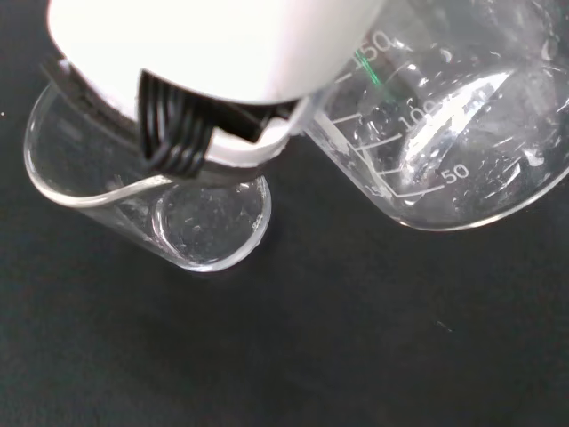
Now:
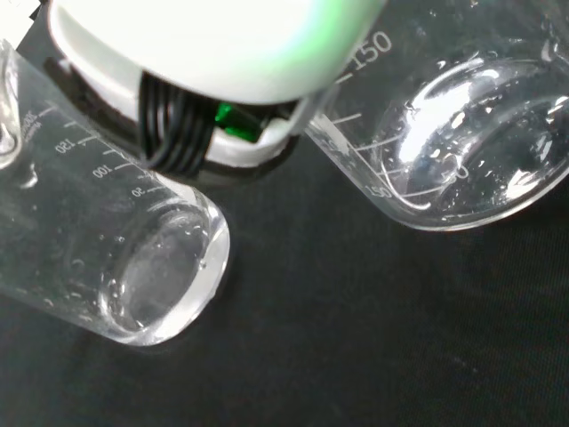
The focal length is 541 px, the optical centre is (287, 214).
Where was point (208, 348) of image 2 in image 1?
[255, 282]
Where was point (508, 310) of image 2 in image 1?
[472, 298]
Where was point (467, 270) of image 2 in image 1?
[450, 268]
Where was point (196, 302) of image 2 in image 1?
[246, 249]
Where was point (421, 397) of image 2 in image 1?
[414, 340]
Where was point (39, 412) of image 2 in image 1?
[95, 305]
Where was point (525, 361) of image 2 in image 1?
[478, 329]
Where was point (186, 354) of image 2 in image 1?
[236, 283]
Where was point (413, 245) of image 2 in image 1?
[417, 242]
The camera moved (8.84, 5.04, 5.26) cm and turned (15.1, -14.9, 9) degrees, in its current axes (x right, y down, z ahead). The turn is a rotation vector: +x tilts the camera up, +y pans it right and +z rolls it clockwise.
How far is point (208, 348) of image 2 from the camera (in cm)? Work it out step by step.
Match in image 1: (255, 282)
Lens distortion: small
With the camera's turn undone = (255, 282) rotated by (-15.1, 14.9, -9) degrees = (425, 432)
Shift in x = 425 - 208 = 217 px
Pixels from centre = 425 - 287 = 138 px
Depth = (focal length * move right - pixels from centre * move ahead) / shift = (541 * 8.84 - 138 * 5.26) / 217 = (4782.44 - 725.88) / 217 = 4056.56 / 217 = 18.7 cm
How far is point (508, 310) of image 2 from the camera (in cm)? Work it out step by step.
Match in image 1: (472, 298)
Lens distortion: small
With the camera's turn undone = (472, 298) rotated by (-15.1, 14.9, -9) degrees = (700, 428)
Shift in x = 700 - 508 = 192 px
Pixels from centre = 700 - 287 = 413 px
Depth = (focal length * move right - pixels from centre * move ahead) / shift = (541 * 8.84 - 413 * 5.26) / 192 = (4782.44 - 2172.38) / 192 = 2610.06 / 192 = 13.6 cm
